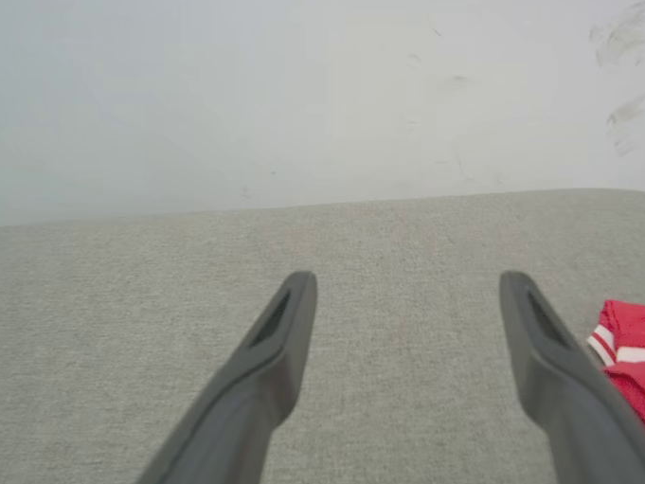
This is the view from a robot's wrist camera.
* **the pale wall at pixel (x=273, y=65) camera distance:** 53.4cm
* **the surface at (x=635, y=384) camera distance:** 17.5cm
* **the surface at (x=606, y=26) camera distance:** 46.9cm
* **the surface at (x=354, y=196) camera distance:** 60.7cm
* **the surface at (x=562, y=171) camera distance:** 56.3cm
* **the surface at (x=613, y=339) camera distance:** 22.8cm
